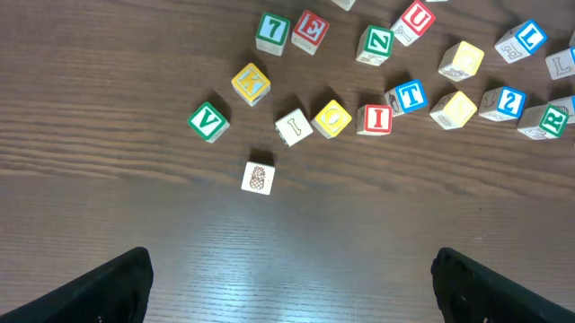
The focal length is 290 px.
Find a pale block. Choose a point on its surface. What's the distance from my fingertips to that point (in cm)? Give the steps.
Where the fingertips would meet: at (286, 264), depth ≈ 9.5 cm
Pale block: at (294, 129), depth ≈ 30.6 cm
Ahead = object depth − fingertip depth = 30.6 − 9.5 = 21.1 cm
Right of the fingertips ≈ 0.6 cm
Down from the fingertips ≈ -6.7 cm
Total distance = √(ahead² + right² + down²) = √(21.1² + 0.6² + (-6.7)²) = 22.1 cm
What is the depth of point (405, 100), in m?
0.32
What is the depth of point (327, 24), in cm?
31.0
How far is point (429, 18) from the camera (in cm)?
31.8
